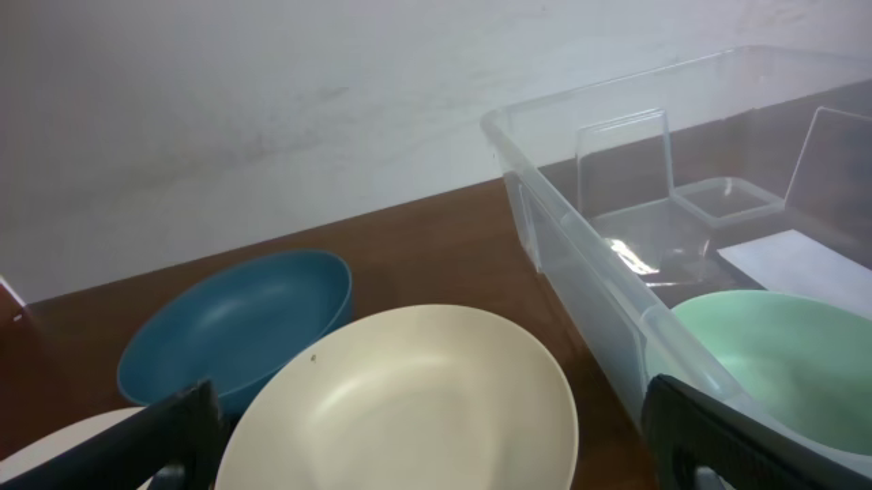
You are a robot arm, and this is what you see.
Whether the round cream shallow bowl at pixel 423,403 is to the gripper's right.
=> no
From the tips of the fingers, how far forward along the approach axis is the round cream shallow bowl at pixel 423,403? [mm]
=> 161
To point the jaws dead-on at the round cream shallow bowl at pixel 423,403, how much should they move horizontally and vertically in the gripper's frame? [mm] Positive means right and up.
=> (-10, -165)
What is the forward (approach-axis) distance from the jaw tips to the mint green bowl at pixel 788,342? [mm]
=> 132
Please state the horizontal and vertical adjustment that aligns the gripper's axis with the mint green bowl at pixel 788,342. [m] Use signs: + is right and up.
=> (0.202, -0.089)
